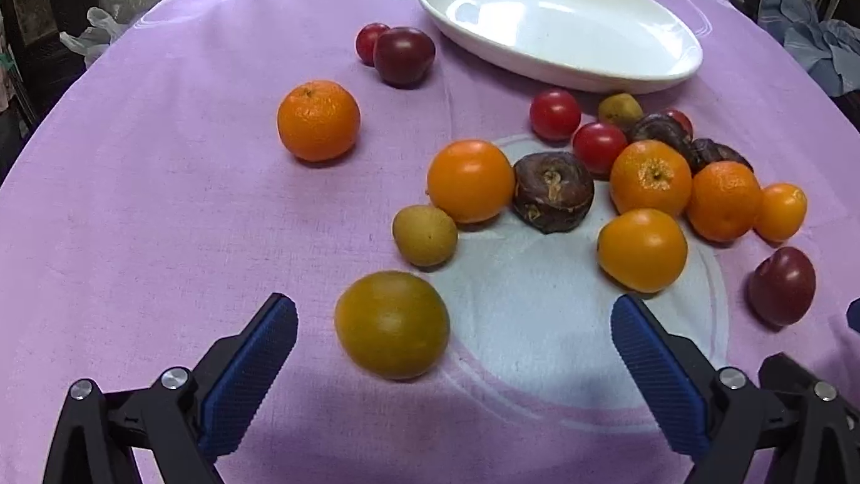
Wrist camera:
> Let's figure out how wide the dark red tomato @ (554, 116) is. Round it. Say it as you would aloud.
one inch
> Depth-wise, the dark red tomato @ (554, 116) or the white plate @ (547, 22): which comes first?
the dark red tomato
